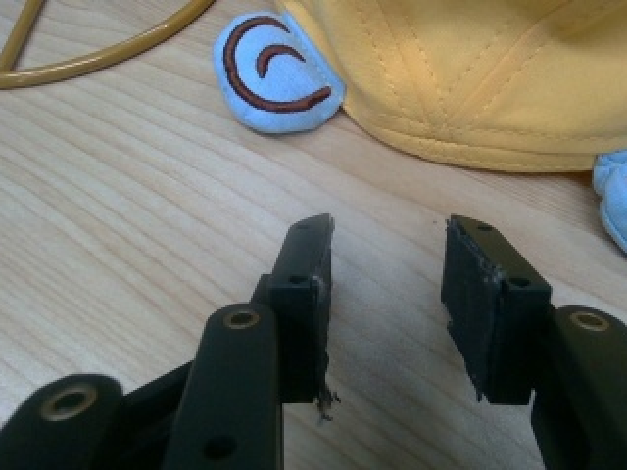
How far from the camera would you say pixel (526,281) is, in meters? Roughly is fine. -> Around 0.07 meters
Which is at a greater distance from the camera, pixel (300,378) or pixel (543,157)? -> Pixel (543,157)
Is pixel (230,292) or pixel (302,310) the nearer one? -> Pixel (302,310)
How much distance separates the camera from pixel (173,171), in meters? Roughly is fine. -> Around 0.14 meters
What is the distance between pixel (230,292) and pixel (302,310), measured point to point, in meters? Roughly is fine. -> Around 0.05 meters
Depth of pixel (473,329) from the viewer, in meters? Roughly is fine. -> Around 0.08 meters
